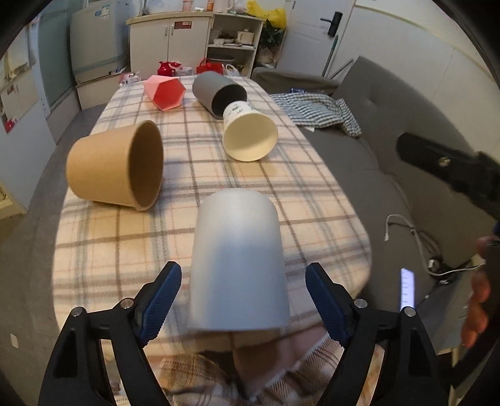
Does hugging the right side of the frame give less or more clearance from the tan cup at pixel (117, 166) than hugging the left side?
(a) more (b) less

a

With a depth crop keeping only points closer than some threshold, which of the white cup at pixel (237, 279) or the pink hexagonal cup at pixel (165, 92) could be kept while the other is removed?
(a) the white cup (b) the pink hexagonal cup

a

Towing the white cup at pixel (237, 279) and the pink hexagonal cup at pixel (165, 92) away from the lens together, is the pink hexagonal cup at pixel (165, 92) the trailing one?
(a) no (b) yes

a

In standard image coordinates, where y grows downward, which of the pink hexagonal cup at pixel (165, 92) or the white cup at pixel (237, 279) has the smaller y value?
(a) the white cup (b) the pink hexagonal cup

b

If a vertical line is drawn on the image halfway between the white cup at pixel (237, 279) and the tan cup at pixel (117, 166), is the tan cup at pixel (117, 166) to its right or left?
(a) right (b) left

b

